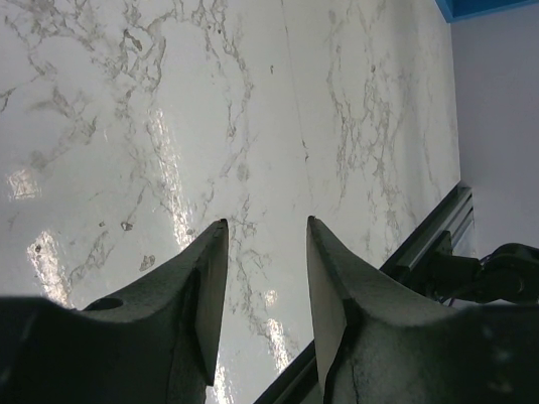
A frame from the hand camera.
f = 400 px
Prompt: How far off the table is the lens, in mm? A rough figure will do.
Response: 191mm

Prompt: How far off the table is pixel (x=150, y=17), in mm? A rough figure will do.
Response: 0mm

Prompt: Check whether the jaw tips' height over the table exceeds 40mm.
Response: yes

